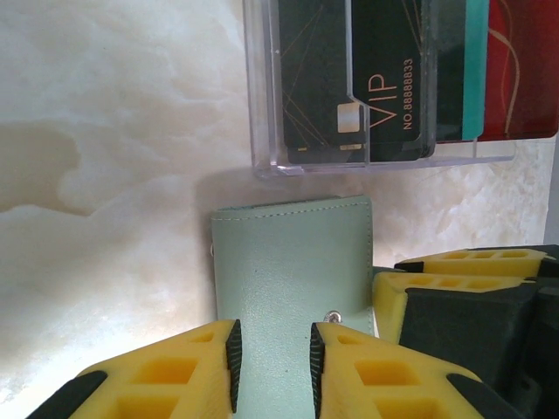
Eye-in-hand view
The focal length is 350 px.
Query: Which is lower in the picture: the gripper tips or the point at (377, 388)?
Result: the point at (377, 388)
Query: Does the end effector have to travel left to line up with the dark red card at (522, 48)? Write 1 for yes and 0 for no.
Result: 0
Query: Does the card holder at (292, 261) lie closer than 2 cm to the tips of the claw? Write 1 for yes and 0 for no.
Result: 0
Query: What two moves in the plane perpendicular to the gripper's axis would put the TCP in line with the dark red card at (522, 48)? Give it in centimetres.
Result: right 11 / up 7
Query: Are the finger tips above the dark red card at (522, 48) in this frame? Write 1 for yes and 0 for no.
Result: 0
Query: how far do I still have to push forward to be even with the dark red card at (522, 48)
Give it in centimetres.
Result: 11
